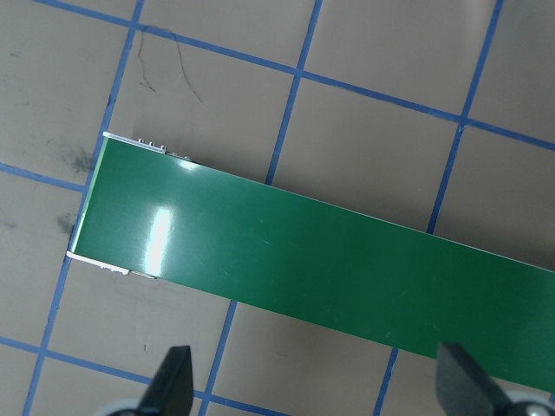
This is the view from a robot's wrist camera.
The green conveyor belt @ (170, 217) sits 49.7 centimeters from the camera.
